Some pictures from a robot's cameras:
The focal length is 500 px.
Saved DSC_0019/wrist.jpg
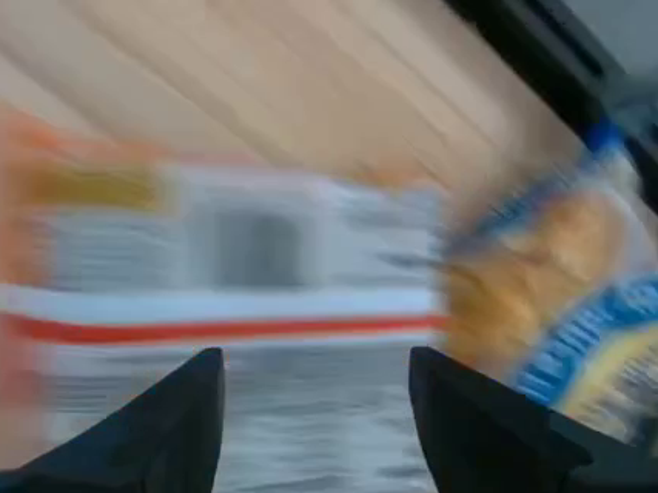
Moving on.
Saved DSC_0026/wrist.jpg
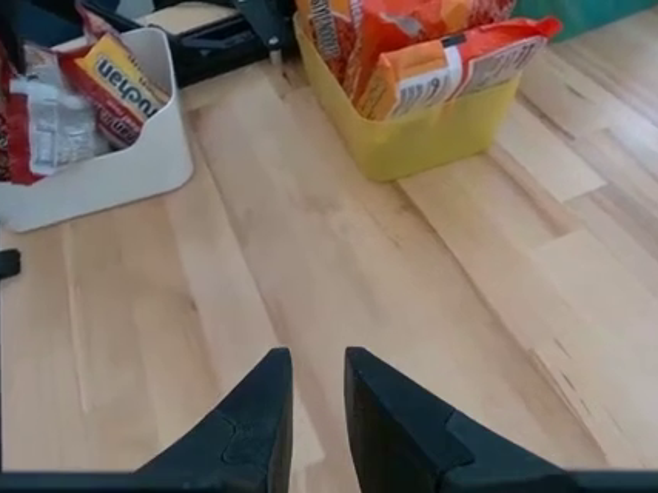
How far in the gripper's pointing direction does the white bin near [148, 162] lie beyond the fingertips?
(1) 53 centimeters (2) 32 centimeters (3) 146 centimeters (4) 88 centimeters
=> (2)
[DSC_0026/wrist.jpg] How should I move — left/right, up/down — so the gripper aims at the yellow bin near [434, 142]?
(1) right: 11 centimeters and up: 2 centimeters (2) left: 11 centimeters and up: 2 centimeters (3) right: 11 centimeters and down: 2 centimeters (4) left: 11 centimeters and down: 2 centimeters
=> (1)
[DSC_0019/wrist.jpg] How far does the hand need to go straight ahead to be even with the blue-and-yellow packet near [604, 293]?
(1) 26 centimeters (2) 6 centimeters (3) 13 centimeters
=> (2)
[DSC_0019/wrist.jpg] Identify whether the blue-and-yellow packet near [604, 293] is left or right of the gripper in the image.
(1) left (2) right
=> (2)
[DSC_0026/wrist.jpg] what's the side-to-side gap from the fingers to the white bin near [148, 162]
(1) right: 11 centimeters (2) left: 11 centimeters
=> (2)
